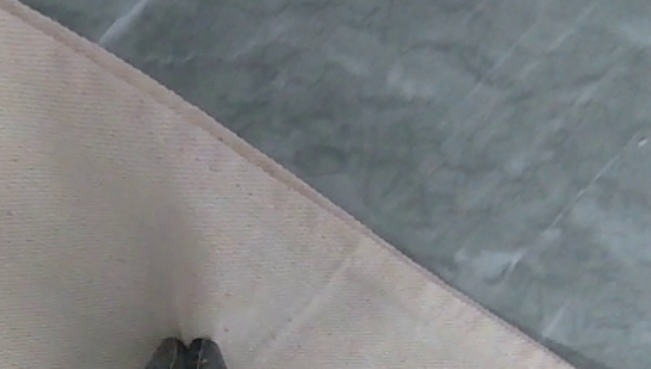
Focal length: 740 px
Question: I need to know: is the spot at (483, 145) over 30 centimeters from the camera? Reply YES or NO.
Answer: NO

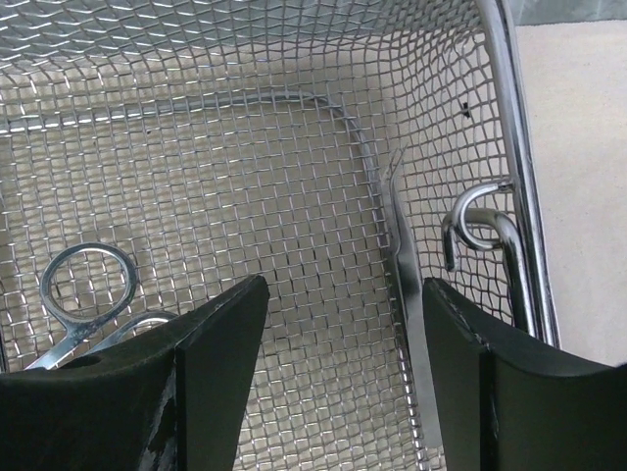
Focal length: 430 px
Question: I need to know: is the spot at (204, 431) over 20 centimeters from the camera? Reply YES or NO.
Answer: NO

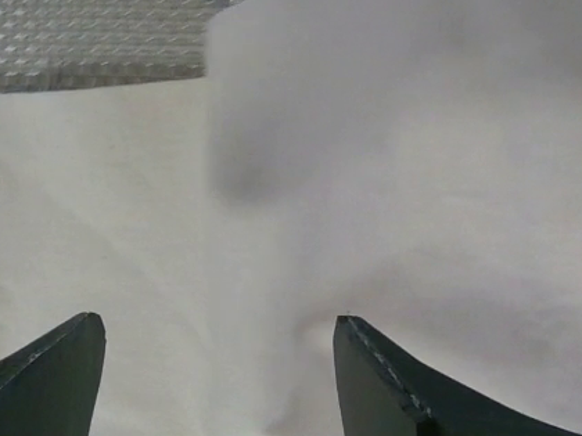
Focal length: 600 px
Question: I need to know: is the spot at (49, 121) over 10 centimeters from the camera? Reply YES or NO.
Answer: YES

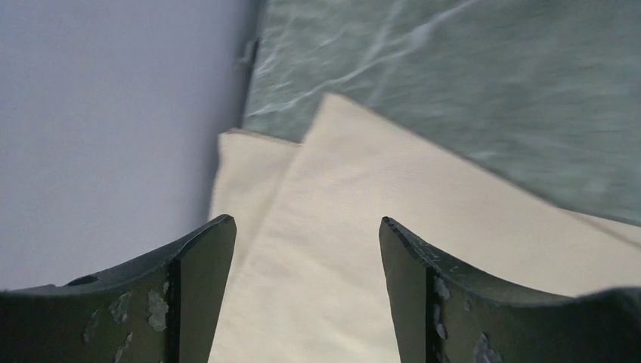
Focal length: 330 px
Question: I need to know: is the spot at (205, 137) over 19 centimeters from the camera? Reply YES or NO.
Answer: YES

